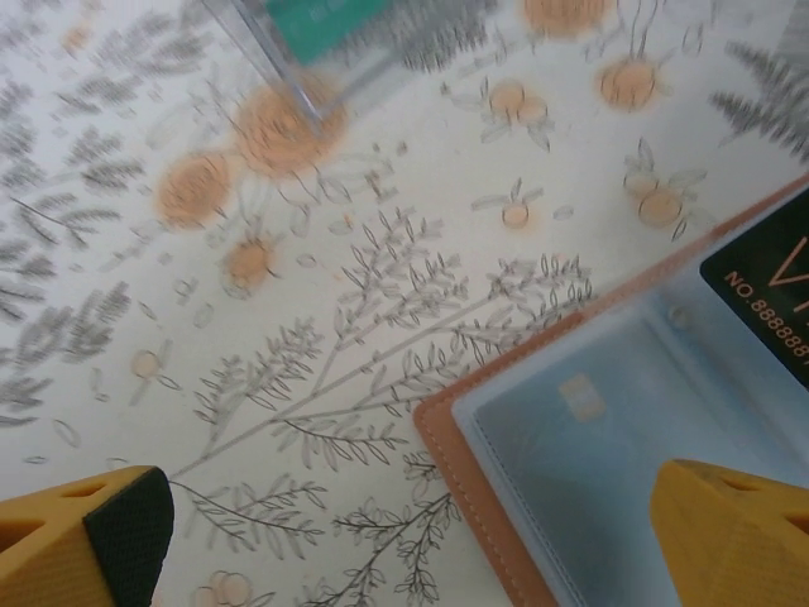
L/R offset from the gripper to the card holder located at [645, 309] - 6.7cm right.
sensor-to-card holder located at [645, 309] distance - 14.1cm.
the floral cloth located at [240, 291] left-right relation to gripper - Left.
gripper-frame vertical shift to the card holder located at [645, 309] - 1.0cm up.
the floral cloth located at [240, 291] approach depth from the jaw tips - 8.4cm.
